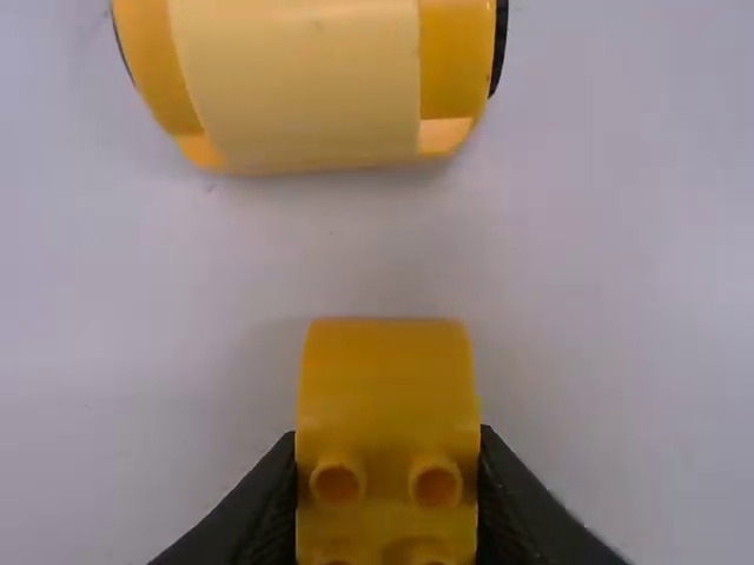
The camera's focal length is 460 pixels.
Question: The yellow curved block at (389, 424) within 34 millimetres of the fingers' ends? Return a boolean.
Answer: true

